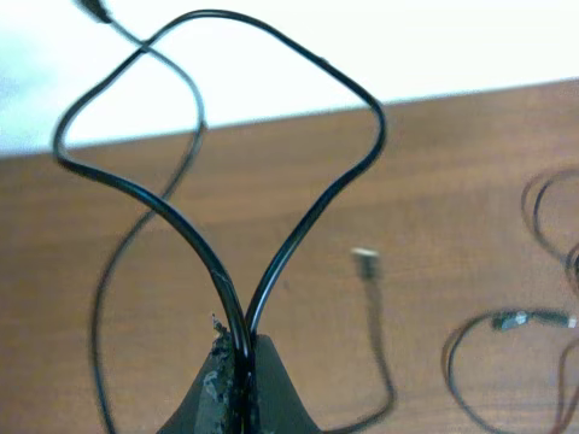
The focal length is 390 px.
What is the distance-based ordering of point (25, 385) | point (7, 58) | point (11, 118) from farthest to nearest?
point (11, 118) > point (25, 385) > point (7, 58)

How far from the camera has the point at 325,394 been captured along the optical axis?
425 millimetres

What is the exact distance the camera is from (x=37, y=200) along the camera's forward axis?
51.8 centimetres

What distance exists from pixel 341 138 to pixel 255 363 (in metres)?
0.493

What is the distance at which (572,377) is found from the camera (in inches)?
16.97

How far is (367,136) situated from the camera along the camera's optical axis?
21.41 inches

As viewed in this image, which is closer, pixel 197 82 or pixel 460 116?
pixel 197 82

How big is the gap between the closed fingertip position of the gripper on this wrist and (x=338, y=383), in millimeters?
371

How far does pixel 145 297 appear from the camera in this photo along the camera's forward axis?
18.35 inches

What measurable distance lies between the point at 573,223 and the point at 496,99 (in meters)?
0.190

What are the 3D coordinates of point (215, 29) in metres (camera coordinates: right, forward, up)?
(-0.079, 0.409, 0.199)

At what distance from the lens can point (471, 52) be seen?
49.9 cm

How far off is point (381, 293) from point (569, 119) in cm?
34.9

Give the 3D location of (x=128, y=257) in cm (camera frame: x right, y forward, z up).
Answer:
(-20.7, 48.5, -5.2)

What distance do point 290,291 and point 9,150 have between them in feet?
1.517

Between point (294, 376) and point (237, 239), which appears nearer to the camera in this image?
point (294, 376)

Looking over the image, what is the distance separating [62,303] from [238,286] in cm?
22.4

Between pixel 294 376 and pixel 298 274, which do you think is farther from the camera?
pixel 298 274

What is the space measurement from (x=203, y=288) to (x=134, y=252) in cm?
10.5

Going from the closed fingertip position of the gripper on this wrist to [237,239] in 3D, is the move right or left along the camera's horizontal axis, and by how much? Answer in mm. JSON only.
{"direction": "left", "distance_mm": 57}

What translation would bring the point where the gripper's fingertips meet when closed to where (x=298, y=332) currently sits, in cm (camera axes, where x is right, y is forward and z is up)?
(2.0, 35.5, -9.8)

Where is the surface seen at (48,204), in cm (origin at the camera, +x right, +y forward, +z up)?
(-33.6, 51.6, 1.8)

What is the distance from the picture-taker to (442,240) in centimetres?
48.8

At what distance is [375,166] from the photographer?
0.527 metres

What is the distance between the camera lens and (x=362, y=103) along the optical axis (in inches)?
22.18

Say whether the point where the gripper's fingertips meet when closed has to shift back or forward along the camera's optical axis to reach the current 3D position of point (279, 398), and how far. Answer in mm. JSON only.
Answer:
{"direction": "back", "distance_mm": 30}

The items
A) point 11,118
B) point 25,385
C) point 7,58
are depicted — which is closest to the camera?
point 7,58
